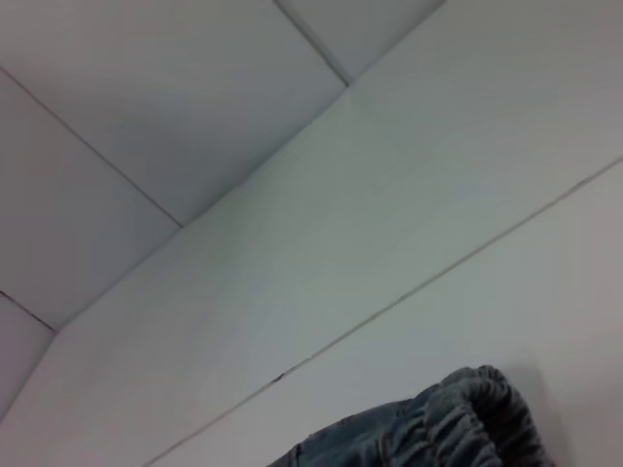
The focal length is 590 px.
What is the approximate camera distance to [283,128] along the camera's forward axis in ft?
2.940

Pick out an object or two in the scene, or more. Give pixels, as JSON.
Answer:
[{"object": "puckered waistband", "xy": [467, 418]}]

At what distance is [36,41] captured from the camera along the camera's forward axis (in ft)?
2.822

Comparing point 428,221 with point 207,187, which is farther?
point 207,187

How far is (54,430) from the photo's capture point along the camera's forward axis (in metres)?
0.753

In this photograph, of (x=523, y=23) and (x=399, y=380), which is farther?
(x=523, y=23)

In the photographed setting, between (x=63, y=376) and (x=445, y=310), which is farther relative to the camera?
(x=63, y=376)

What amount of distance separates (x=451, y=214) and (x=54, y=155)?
0.752 meters

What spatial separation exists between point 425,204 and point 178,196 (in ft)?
1.988

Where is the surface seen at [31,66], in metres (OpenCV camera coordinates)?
(-0.423, -0.250, 0.882)

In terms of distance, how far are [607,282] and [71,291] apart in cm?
101.2

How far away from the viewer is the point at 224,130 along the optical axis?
907mm

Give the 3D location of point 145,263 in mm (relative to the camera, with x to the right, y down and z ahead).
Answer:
(-304, 50, 1048)

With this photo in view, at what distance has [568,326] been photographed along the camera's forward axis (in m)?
0.276

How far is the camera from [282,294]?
53.6 cm

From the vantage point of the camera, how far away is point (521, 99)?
470 mm

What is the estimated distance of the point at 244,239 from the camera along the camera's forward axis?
0.737m

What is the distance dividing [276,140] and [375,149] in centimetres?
30.8
